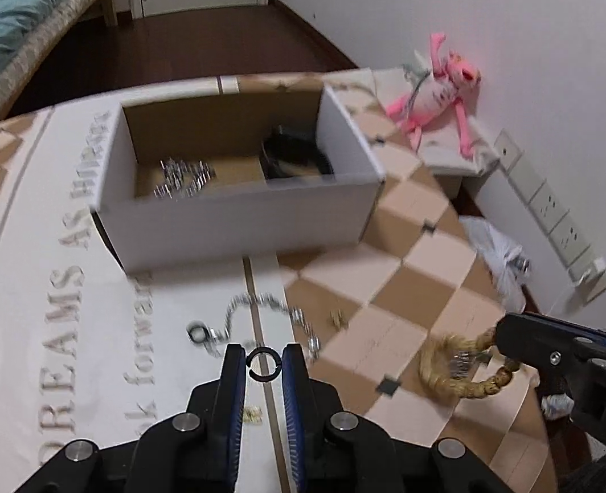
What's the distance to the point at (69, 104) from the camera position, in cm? 35.8 centimetres
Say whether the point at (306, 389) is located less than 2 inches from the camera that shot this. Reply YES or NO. NO
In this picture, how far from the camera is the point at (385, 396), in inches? 8.1 inches
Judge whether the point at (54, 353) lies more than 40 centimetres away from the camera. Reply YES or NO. NO
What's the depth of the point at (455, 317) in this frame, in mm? 247 millimetres
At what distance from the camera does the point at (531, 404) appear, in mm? 209 millimetres
